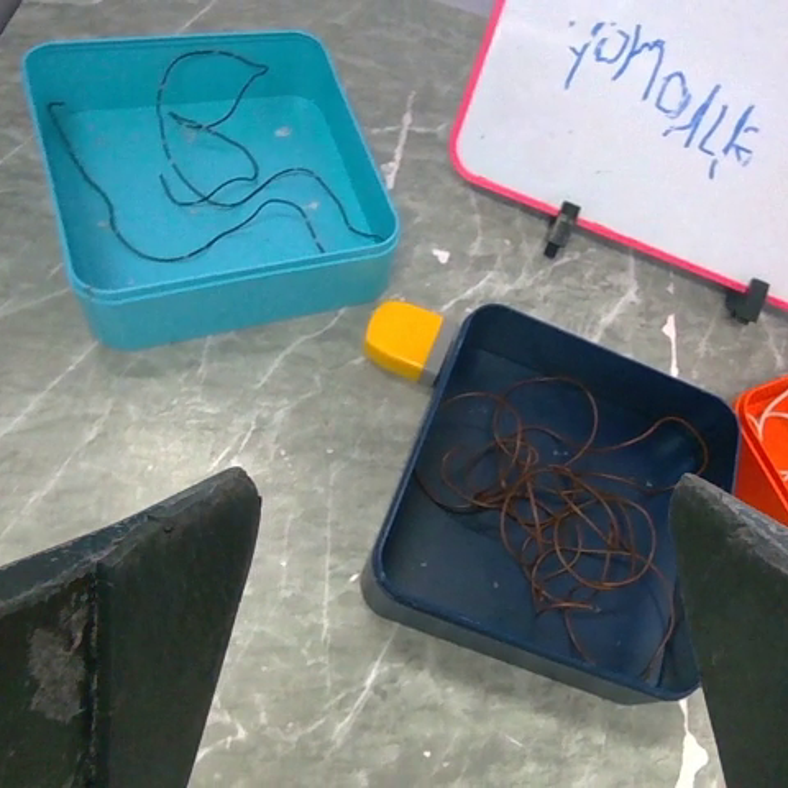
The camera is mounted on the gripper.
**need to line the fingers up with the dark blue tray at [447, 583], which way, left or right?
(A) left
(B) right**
A

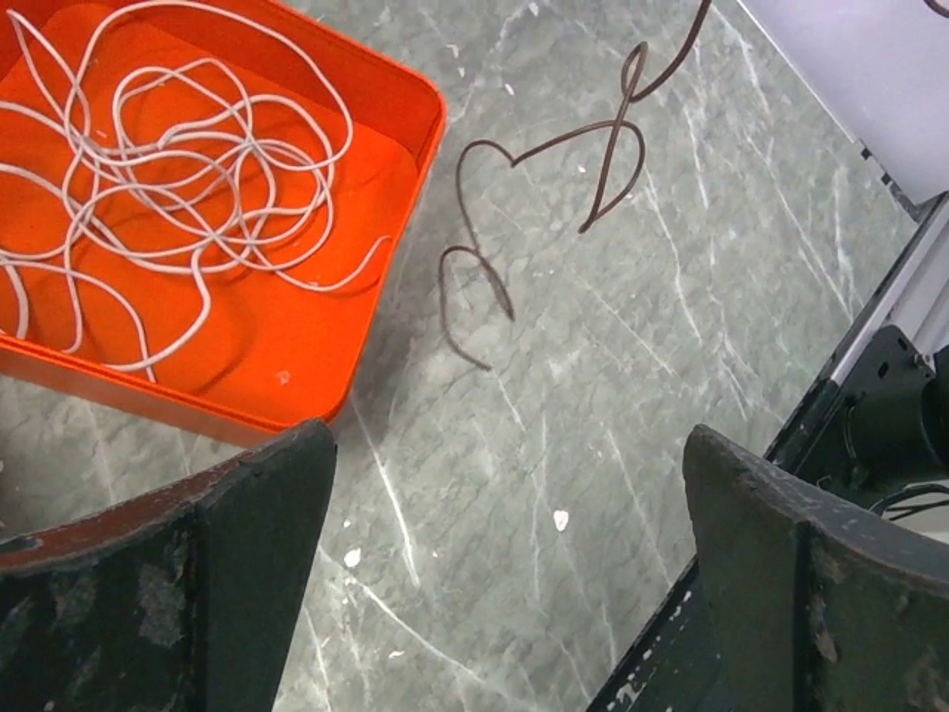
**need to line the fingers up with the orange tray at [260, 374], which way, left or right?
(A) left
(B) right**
A

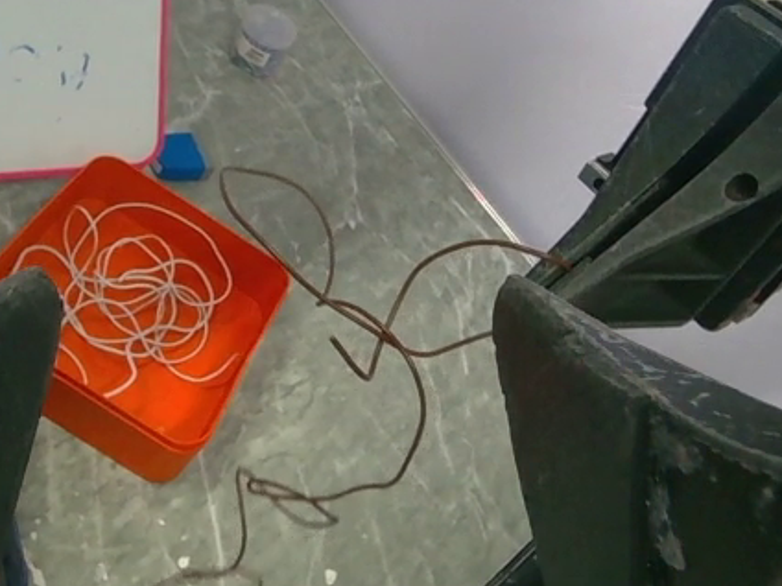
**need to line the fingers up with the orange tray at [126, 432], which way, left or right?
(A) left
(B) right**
A

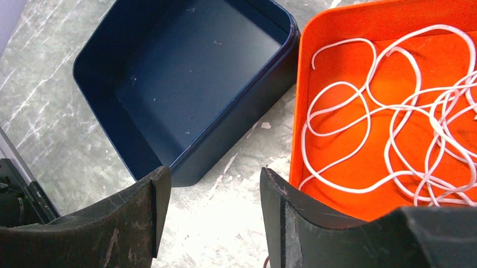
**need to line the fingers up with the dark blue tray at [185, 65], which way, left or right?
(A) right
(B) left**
B

